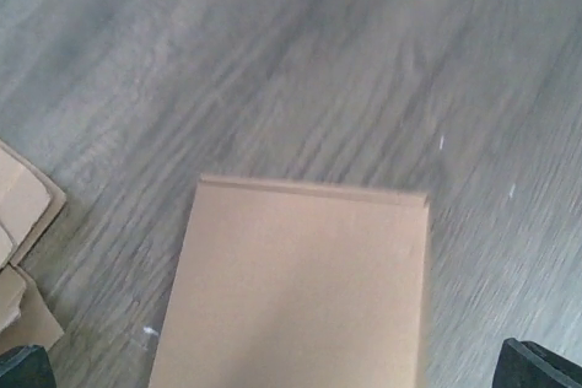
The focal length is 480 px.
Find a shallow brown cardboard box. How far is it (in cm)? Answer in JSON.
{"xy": [289, 370], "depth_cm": 23.6}
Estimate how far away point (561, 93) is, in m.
0.291
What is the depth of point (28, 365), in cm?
8.6
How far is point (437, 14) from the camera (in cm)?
33.1
